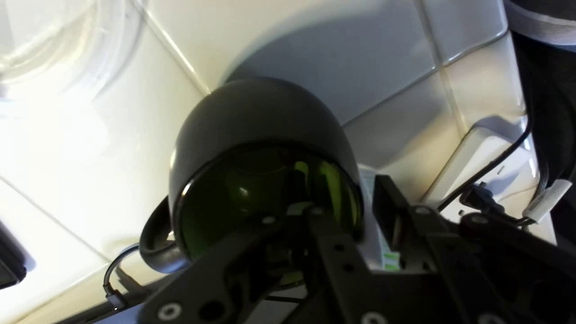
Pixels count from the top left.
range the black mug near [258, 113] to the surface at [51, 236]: 220mm
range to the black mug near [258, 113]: 150mm
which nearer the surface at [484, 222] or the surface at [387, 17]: The surface at [484, 222]
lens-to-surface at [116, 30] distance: 201mm
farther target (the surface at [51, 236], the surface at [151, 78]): The surface at [51, 236]
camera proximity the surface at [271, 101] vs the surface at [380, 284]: The surface at [380, 284]
